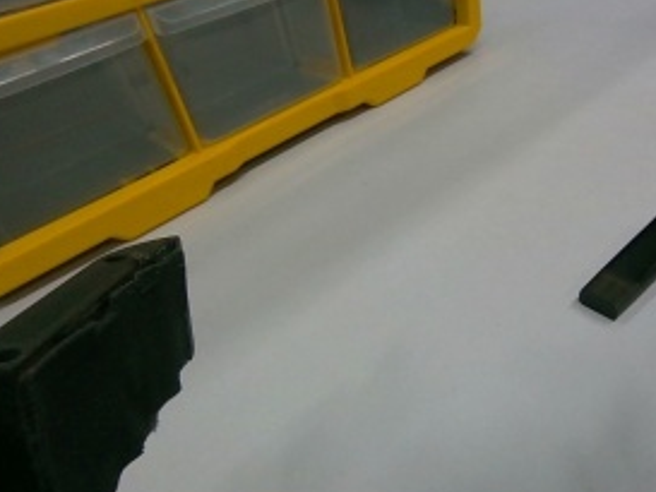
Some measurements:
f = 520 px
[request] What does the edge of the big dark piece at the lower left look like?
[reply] Its right edge is jagged and uneven toward the bottom.
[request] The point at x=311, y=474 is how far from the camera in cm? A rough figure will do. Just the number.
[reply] 17
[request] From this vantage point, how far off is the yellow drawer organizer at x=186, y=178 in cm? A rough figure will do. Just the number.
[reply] 31
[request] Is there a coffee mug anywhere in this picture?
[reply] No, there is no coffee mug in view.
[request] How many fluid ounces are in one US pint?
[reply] 16 fluid ounces
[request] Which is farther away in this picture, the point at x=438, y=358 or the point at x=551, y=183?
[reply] point at x=551, y=183
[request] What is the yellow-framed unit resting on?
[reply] It is resting on a plain, pale surface.
